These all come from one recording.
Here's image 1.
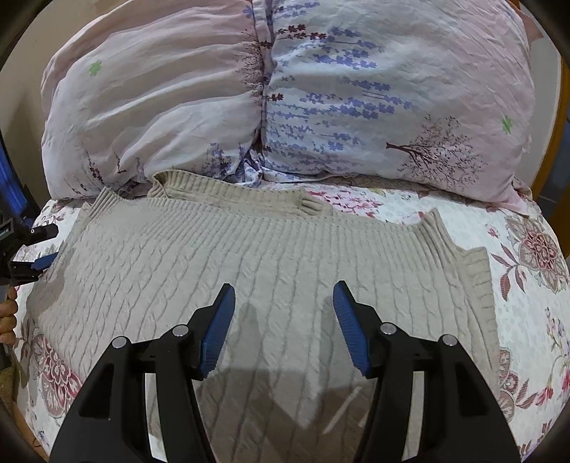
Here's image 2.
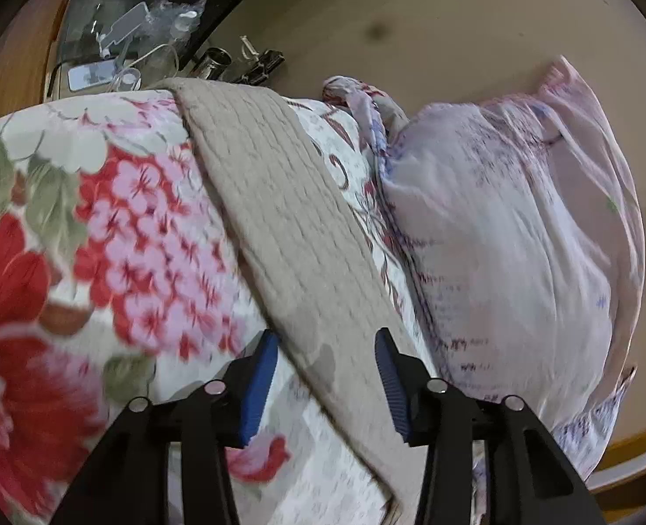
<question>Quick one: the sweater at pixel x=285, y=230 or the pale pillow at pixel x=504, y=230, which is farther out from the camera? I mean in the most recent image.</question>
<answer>pale pillow</answer>
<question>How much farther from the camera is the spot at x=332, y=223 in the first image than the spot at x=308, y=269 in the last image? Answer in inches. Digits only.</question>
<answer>2.2</answer>
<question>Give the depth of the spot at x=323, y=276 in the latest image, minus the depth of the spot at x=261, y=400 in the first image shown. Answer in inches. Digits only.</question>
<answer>2.1</answer>
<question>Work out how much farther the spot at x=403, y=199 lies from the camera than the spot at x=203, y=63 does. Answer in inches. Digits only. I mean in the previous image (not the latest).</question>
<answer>2.2</answer>
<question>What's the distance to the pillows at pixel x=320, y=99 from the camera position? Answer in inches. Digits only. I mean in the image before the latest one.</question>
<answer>7.7</answer>
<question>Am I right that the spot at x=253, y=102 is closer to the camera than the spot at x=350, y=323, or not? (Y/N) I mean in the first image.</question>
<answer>N.</answer>
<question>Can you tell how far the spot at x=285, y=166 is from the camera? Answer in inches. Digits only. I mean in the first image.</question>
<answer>10.0</answer>
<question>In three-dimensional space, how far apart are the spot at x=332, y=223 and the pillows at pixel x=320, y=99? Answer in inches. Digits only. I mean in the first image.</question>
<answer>5.1</answer>
